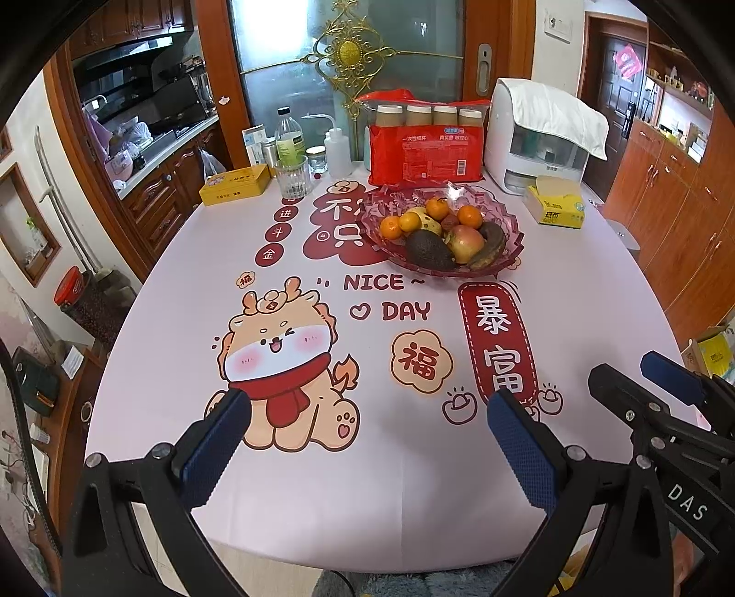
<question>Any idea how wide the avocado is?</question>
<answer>2.9 in</answer>
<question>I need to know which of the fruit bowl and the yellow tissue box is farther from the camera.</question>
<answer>the yellow tissue box</answer>
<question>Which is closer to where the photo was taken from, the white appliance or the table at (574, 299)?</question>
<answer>the table</answer>
